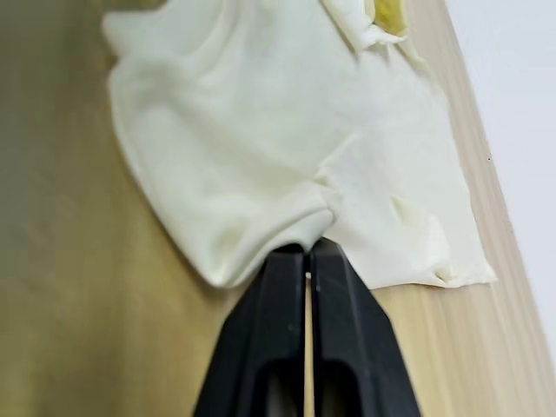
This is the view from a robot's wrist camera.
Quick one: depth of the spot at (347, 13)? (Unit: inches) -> 9.4 in
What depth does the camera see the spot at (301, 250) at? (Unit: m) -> 0.077 m
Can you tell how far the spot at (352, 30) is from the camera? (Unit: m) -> 0.247 m
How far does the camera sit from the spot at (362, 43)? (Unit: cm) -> 25.5 cm
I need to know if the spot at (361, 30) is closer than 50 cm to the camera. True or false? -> true
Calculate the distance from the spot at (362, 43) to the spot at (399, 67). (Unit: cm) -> 9.4 cm
